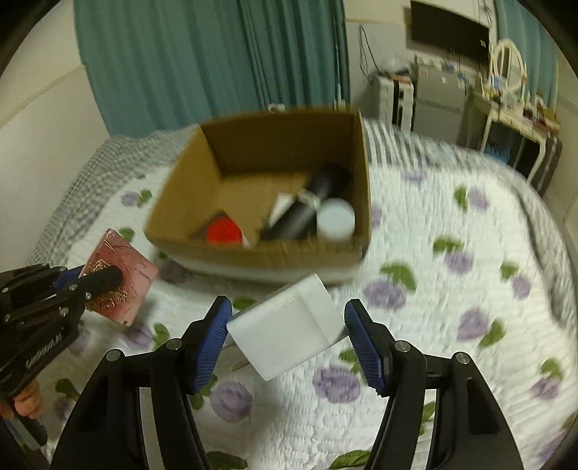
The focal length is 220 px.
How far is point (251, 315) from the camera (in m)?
0.100
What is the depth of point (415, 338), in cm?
18.6
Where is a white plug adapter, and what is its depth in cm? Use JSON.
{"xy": [289, 325], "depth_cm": 10.0}
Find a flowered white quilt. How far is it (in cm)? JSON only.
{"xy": [452, 289], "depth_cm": 20.5}
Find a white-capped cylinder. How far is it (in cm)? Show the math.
Position in the image: (336, 219)
Edges: (316, 219), (354, 219)
Span in the image = 354 − 316 = 38 px
Actual span ≈ 3.1 cm
Distance from the camera = focal length × actual span / span in the image = 220 × 3.1 / 38 = 17.9 cm
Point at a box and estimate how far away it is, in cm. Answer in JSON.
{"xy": [275, 253], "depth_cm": 17.4}
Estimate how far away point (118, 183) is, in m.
0.375
